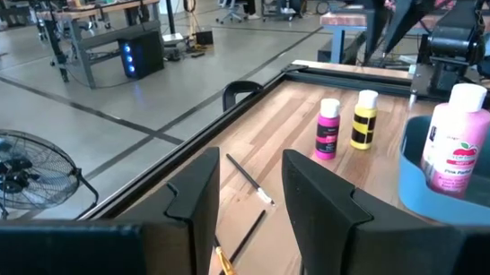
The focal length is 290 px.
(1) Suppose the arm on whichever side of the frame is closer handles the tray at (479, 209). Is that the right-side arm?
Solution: yes
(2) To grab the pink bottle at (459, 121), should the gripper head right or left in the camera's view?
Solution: right
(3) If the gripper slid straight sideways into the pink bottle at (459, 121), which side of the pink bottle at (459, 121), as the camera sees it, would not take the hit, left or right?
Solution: right
